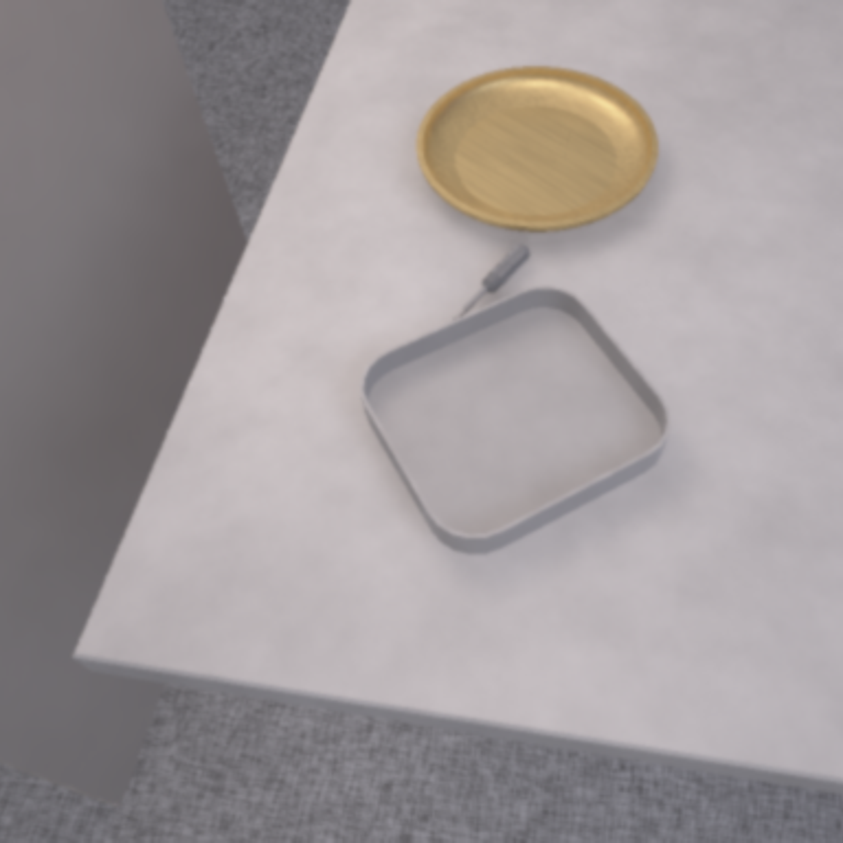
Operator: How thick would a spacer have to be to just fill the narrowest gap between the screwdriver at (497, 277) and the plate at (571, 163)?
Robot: About 0.4 inches.
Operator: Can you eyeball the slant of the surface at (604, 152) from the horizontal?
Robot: About 1 degree.
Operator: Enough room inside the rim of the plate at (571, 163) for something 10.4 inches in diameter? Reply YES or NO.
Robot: NO.
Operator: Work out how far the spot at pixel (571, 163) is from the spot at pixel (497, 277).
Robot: About 5.5 inches.
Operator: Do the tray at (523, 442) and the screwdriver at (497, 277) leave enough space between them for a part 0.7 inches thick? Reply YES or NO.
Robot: NO.
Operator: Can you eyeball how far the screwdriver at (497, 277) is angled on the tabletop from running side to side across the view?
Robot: About 50 degrees.
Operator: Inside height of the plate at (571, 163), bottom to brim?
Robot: About 0.7 inches.
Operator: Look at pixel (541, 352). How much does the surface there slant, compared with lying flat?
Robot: About 0 degrees.
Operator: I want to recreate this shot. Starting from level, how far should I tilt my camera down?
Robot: About 57 degrees.
